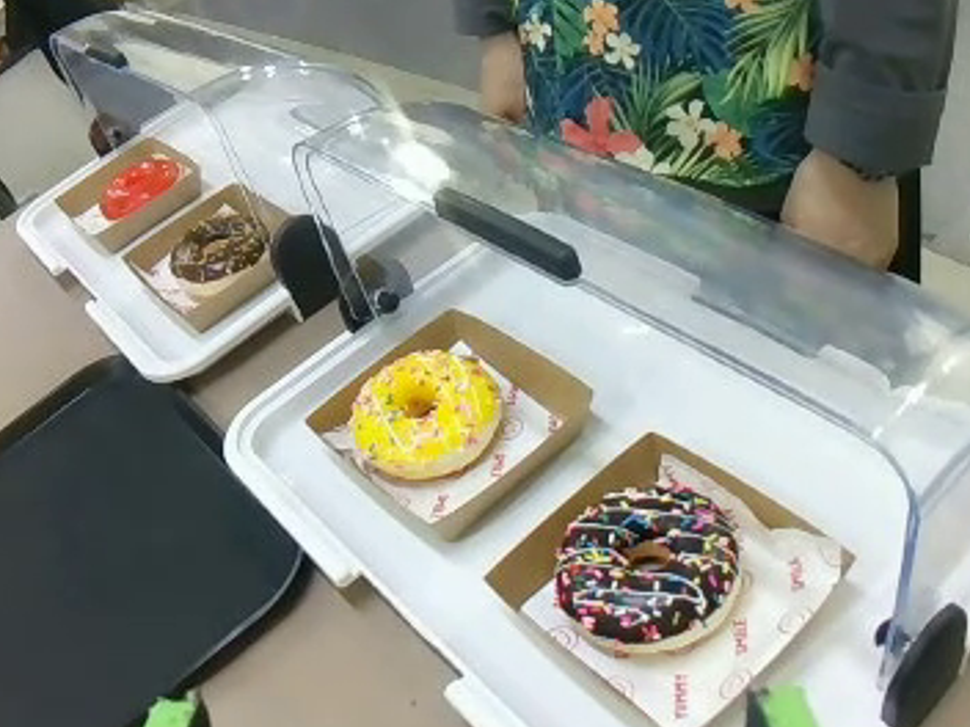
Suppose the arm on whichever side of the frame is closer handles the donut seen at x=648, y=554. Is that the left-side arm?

no

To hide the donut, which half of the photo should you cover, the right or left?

right

